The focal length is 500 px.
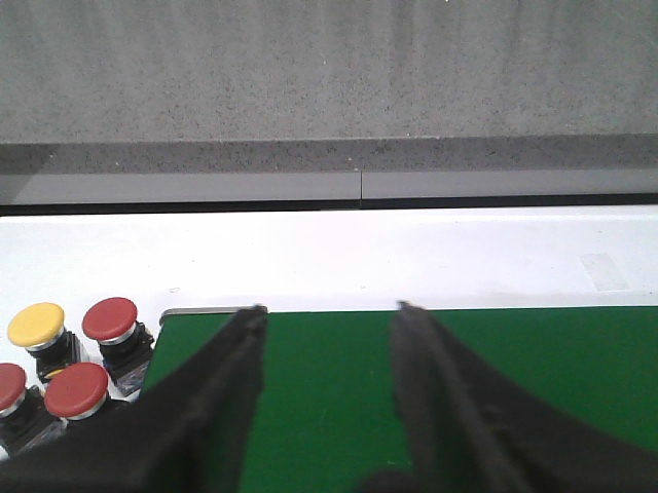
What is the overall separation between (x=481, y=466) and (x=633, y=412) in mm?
291

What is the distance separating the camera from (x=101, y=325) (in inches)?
14.16

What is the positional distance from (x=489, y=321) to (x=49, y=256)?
43.9cm

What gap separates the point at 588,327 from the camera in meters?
0.348

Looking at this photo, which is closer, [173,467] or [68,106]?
[173,467]

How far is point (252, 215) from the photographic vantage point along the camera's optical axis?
56.4cm

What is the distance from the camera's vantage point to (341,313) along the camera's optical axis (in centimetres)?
36.6

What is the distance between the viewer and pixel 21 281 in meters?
0.500

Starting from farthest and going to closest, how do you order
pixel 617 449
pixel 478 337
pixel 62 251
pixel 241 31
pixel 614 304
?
pixel 241 31
pixel 62 251
pixel 614 304
pixel 478 337
pixel 617 449

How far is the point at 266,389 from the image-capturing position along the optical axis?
323mm

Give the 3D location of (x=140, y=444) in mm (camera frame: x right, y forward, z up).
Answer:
(-24, 64, -28)

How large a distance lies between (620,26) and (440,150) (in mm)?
402

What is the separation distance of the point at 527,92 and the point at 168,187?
1.344ft

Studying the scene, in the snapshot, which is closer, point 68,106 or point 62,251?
point 62,251

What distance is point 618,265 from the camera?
48.4 cm

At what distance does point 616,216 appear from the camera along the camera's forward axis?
539 millimetres

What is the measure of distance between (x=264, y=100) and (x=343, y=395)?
14.32 inches

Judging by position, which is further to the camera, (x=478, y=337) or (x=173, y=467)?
(x=478, y=337)

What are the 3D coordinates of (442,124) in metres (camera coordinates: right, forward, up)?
(0.115, 0.513, 0.101)

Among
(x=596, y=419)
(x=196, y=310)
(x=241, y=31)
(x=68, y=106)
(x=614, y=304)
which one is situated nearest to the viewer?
(x=596, y=419)

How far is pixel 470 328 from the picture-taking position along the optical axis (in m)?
0.352

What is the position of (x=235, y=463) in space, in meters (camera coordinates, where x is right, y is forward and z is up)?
(-0.017, 0.093, -0.044)
